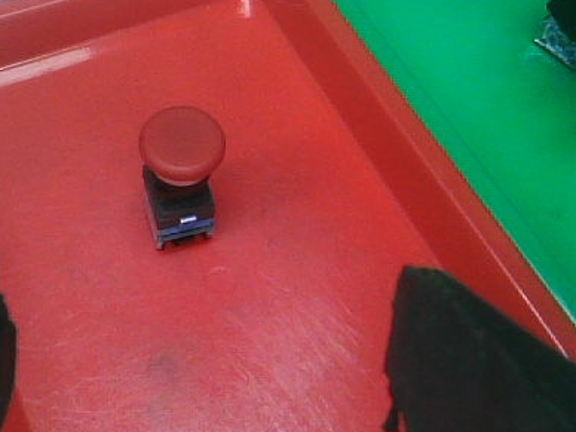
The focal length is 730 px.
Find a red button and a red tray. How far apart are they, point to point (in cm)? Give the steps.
Red button: at (181, 140), depth ≈ 31.5 cm
Red tray: at (201, 395), depth ≈ 32.9 cm
Gap in the image plane ≈ 11.5 cm
Depth gap = 32.9 - 31.5 = 1.4 cm
Total distance = √(gap in the image plane² + depth gap²) = √(11.5² + 1.4²) = 11.6 cm
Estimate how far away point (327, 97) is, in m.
0.425
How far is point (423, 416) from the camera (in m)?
0.102
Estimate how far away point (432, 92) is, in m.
0.437
